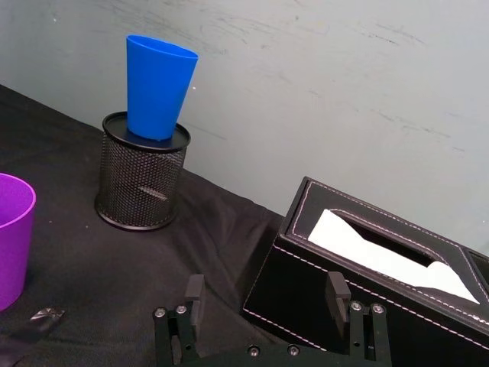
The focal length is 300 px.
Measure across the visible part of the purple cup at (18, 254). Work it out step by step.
Actual size ≈ 8.5 cm
Endpoints: (18, 178), (18, 298)
Size in pixels = 298 − 178 = 120 px
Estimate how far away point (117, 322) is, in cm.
21.9
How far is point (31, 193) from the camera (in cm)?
19.4
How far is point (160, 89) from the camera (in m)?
0.26
